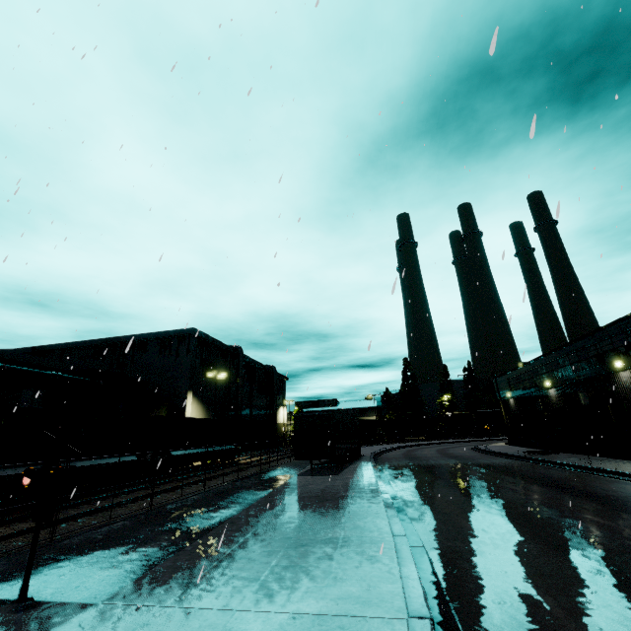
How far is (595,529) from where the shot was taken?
830 cm

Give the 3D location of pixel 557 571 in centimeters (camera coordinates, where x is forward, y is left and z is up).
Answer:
(612, -470, -497)

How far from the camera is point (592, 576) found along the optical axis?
5863 mm

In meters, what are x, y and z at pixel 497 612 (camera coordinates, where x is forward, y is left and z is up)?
(4.88, -2.82, -4.60)

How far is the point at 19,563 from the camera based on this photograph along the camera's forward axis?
769cm

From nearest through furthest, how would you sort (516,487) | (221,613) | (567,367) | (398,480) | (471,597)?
(221,613) → (471,597) → (516,487) → (398,480) → (567,367)

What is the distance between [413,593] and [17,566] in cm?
917

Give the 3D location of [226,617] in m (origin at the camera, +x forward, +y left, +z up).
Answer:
(4.64, 1.31, -4.44)

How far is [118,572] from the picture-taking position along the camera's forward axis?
292 inches

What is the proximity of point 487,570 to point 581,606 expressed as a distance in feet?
5.43

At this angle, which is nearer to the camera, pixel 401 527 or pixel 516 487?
pixel 401 527

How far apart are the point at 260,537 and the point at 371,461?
1981cm

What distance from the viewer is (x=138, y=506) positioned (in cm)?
1303

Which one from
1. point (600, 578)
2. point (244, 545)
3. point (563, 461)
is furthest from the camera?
point (563, 461)

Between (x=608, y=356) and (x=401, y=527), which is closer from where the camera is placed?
(x=401, y=527)

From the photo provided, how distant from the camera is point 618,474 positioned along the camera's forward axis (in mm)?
15383

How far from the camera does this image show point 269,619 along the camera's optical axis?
14.9 ft

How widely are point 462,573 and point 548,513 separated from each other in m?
5.99

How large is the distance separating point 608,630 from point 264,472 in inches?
920

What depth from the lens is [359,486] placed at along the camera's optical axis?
14.9 meters

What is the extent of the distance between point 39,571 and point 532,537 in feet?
38.9

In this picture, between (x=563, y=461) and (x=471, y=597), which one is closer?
(x=471, y=597)

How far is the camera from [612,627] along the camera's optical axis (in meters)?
4.40
